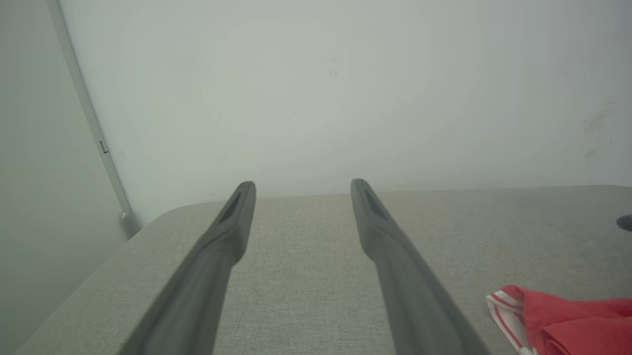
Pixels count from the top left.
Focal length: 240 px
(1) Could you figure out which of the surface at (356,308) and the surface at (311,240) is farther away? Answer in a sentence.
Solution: That would be the surface at (311,240).
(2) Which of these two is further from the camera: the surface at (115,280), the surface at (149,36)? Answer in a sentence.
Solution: The surface at (149,36) is deeper.
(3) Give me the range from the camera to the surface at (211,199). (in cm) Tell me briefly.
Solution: Looks like 75.5 cm.
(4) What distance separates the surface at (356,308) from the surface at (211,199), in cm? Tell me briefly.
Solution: Roughly 61.9 cm.
